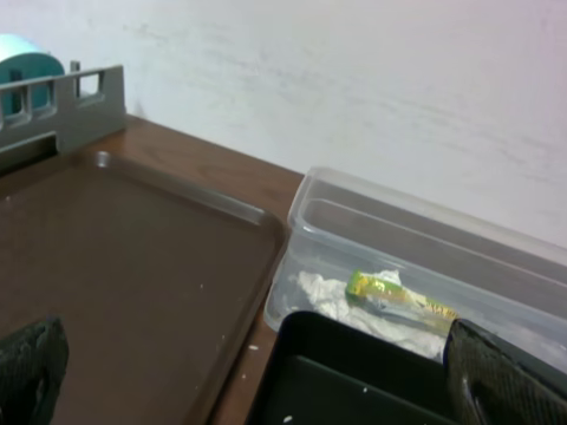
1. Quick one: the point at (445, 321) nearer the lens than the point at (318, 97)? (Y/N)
Y.
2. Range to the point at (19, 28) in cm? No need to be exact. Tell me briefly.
Roughly 64 cm.
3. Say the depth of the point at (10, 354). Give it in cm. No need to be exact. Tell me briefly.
Estimated at 7 cm.
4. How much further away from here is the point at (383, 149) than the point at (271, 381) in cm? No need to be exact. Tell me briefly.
Around 31 cm, I think.
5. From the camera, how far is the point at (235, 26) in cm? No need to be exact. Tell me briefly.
56 cm from the camera.
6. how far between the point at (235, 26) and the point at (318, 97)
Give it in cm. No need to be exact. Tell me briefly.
About 16 cm.
